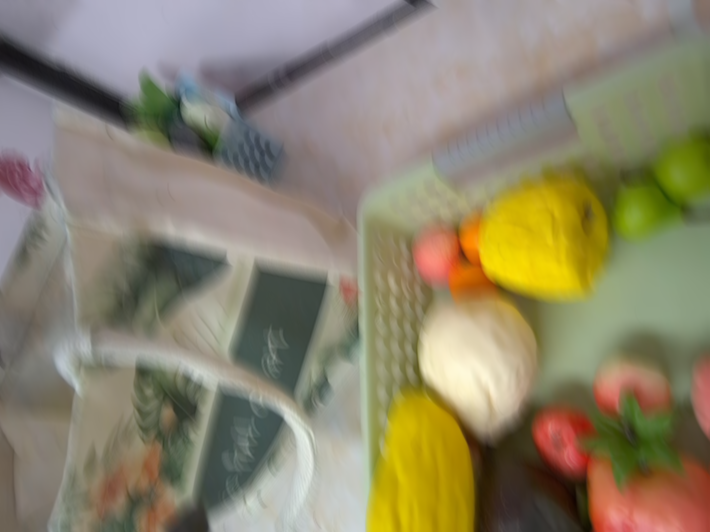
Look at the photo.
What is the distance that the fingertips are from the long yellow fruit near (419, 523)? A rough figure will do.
13 cm
